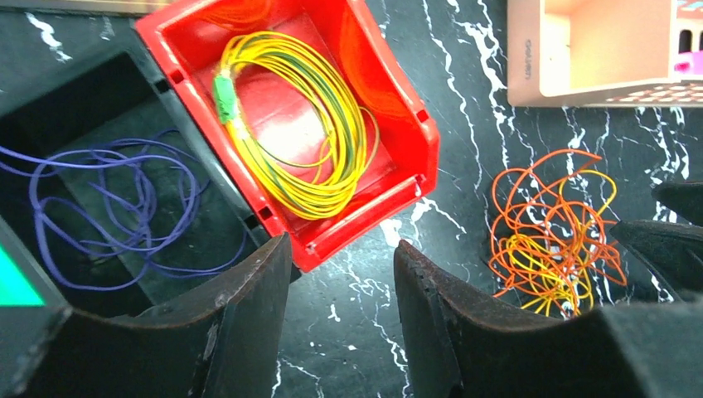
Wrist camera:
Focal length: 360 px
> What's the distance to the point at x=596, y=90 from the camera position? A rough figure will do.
26 centimetres
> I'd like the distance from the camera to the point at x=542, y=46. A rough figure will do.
27 centimetres
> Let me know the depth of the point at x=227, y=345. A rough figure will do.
7 centimetres
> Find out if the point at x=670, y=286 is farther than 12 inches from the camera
no
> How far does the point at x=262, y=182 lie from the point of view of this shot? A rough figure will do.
21 centimetres
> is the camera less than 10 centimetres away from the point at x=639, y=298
no
